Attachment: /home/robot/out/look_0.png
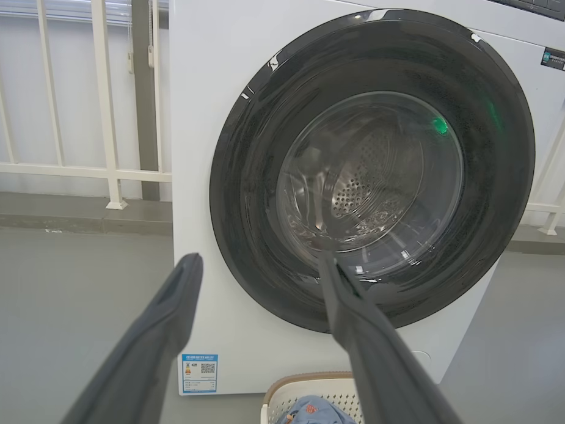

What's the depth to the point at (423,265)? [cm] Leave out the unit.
49.9
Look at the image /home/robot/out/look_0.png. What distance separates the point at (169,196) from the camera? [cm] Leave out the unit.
106.1
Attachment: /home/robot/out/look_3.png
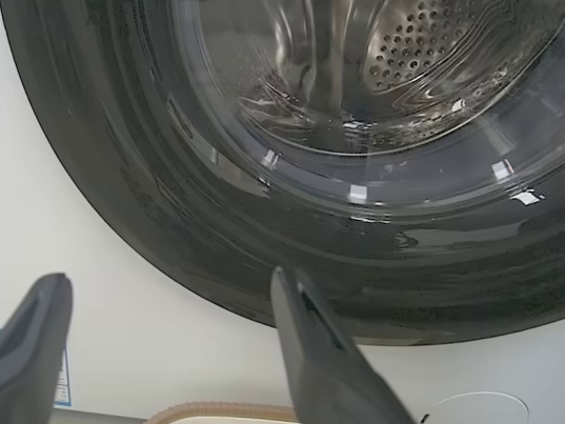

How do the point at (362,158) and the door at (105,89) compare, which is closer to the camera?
door at (105,89)
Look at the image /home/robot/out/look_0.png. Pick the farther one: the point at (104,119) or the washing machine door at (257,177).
point at (104,119)
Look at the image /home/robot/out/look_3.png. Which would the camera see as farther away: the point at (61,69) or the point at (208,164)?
point at (208,164)
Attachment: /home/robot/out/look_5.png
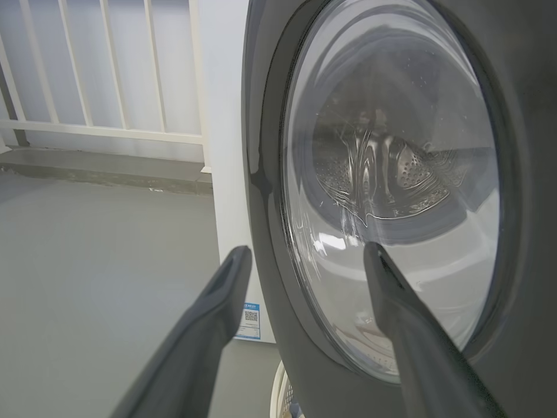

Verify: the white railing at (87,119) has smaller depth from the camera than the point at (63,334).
No
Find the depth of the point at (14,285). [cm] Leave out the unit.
77.4
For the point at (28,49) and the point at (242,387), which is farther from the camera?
point at (28,49)
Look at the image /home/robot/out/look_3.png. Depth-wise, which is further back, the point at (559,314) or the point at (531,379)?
point at (531,379)
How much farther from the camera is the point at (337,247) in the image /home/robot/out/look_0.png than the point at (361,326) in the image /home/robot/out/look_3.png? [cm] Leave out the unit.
11.3
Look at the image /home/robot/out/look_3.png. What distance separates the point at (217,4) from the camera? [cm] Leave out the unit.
31.2
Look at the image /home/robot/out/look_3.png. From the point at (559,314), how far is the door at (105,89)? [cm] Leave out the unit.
33.3
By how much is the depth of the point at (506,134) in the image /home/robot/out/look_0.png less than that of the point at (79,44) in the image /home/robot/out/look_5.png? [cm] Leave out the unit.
72.7
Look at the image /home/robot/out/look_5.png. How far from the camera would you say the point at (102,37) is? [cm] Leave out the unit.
110.9
